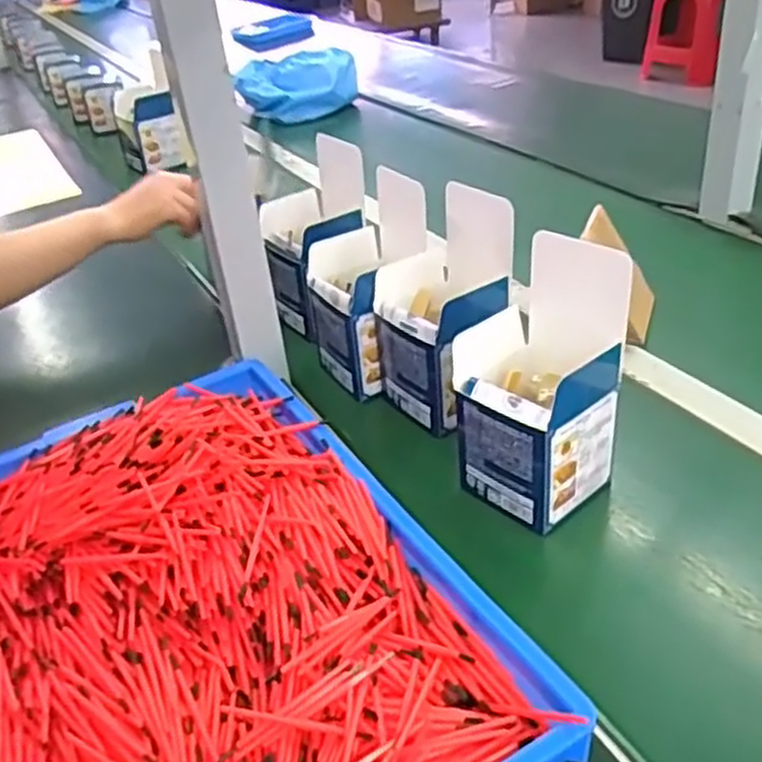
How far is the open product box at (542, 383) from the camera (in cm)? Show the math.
Opposite edges: (556, 232), (523, 523)
True size ~ 20.7 cm
Size in the image = sqrt((556 - 523)**2 + (523 - 232)**2) = 293 px
Focal length ~ 780 px
Distance from the camera = focal length * true size / size in the image = 780 * 20.7 / 293 = 55.1 cm
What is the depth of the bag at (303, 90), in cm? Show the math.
Opposite edges: (234, 88), (356, 66)
True size ~ 24.2 cm
Size in the image = sqrt((356 - 234)**2 + (88 - 66)**2) = 124 px
Distance from the camera = focal length * true size / size in the image = 780 * 24.2 / 124 = 152.2 cm
